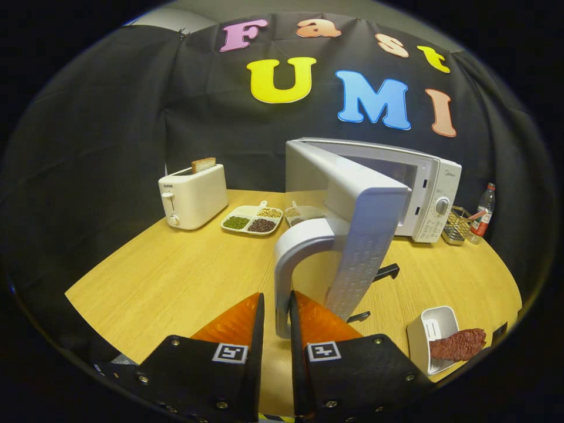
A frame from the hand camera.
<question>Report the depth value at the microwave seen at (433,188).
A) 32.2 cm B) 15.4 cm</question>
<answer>A</answer>
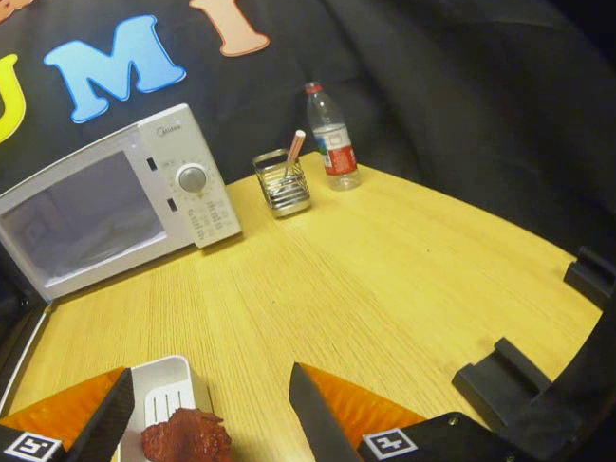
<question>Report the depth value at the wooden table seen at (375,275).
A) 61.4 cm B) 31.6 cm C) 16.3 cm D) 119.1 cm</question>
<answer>B</answer>
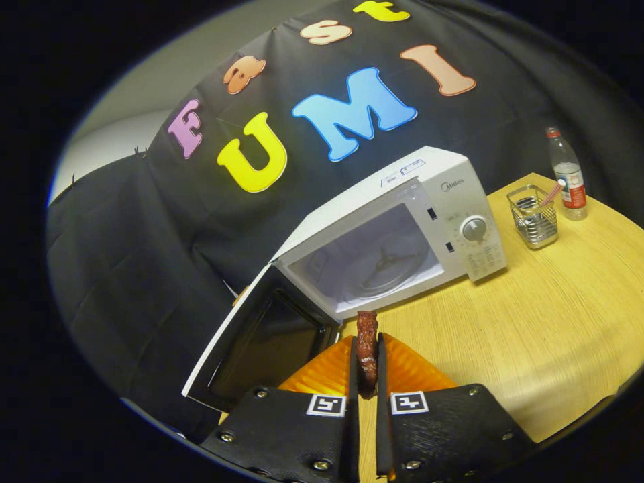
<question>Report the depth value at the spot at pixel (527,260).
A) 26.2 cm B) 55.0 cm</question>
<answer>A</answer>
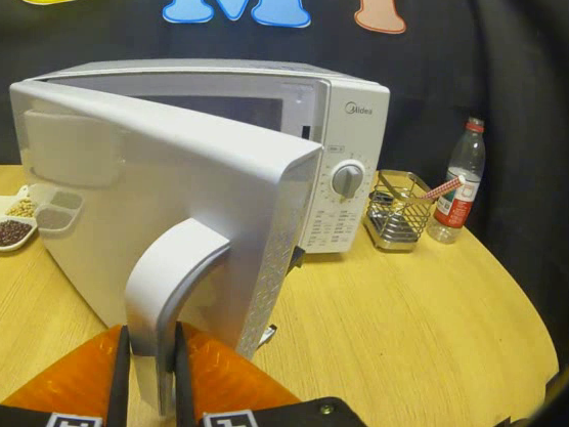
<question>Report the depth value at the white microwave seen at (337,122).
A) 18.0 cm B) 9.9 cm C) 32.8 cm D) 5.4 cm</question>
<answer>C</answer>
